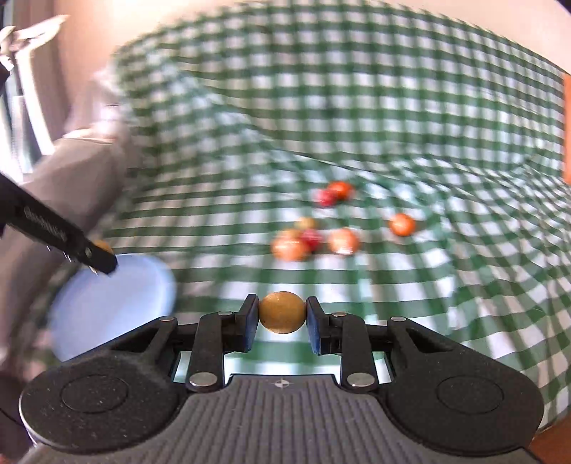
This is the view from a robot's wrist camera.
1. Report the point-to-point distance between the point at [400, 50] and the point at [404, 327]. (in cm) No need to be exact. Reply in plain English.
Going straight from the point at [400, 50] to the point at [404, 327] covers 69 cm.
2. What's the z-distance of the point at [90, 304] from the camera? (in cm) No need to be exact. Reply in plain English.
The point at [90, 304] is at a depth of 31 cm.
3. Estimate how far from the lens the point at [346, 75] is. (in cm) No need to be exact. Reply in plain English.
The camera is separated from the point at [346, 75] by 53 cm.
4. Please report the distance between the lens and the point at [171, 423]. (in cm) No need to be exact. Reply in plain English.
The distance from the camera to the point at [171, 423] comes out to 4 cm.
5. How far do you reckon the point at [346, 75] is from the point at [263, 171]? (in cm) No need to be exact. Reply in plain English.
The actual distance between the point at [346, 75] and the point at [263, 171] is close to 31 cm.
6. Is the camera more than 32 cm away from the point at [400, 50]? Return a boolean.
True
7. How far does the point at [200, 163] lie from the point of view of this shot? (in cm) No need to be exact. Reply in plain English.
In this image, the depth of the point at [200, 163] is roughly 60 cm.
8. Distance from camera to the point at [263, 171]: does it exceed 100 cm? Return a boolean.
False
